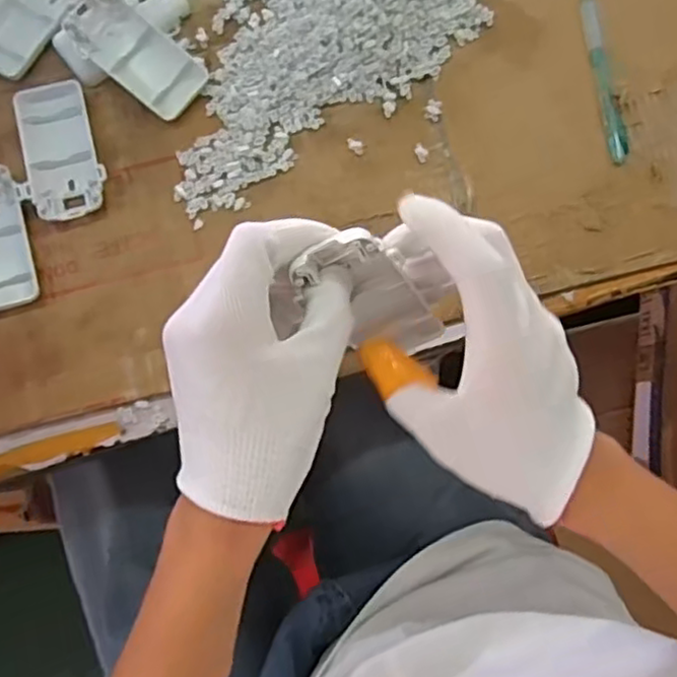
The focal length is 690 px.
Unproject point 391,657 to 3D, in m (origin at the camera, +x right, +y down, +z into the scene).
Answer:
(0.034, 0.196, 0.440)

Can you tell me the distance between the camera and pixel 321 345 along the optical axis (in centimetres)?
30.2

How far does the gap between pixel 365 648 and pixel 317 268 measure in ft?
0.88

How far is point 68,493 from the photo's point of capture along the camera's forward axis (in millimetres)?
546

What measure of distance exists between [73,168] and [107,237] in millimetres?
52

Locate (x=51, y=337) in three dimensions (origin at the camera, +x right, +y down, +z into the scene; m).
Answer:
(-0.184, -0.002, 0.456)

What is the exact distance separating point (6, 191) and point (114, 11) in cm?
14.1

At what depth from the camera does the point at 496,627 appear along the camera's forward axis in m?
0.45

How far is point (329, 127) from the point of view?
1.536 ft

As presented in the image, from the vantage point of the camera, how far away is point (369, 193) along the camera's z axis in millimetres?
461

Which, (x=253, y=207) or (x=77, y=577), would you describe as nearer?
(x=253, y=207)

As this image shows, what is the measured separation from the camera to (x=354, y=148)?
465 millimetres

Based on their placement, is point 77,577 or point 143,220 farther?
point 77,577

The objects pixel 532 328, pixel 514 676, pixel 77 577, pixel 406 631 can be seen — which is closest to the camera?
pixel 532 328

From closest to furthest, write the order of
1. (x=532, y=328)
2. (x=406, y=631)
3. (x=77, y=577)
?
(x=532, y=328), (x=406, y=631), (x=77, y=577)

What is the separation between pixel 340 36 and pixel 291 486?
309 millimetres

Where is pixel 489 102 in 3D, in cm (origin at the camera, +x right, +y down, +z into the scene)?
(10.6, -16.6, 46.2)

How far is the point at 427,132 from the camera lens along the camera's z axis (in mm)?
463

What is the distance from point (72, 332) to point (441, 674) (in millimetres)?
314

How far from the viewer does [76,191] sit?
47.0 centimetres

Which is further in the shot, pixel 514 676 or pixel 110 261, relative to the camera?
pixel 110 261

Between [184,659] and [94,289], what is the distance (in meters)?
0.24

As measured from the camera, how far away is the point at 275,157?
46.7 cm
